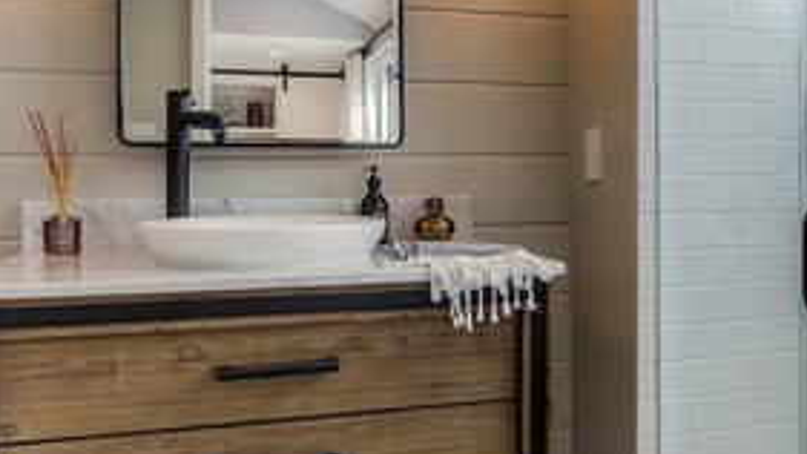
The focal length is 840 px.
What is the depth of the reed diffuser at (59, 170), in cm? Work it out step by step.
Edge pixels: (61, 112), (61, 258)
Physical span ≈ 31.1 cm
Apparent span = 258 − 112 = 146 px
Depth = focal length × physical span ÷ apparent span = 840 × 31.1 ÷ 146 = 178.9 cm
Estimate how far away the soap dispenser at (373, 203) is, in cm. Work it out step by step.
Edge pixels: (367, 170), (388, 240)
Physical span ≈ 17.1 cm
Apparent span = √((388 − 367)² + (240 − 170)²) = 73 px
Depth = focal length × physical span ÷ apparent span = 840 × 17.1 ÷ 73 = 196.8 cm
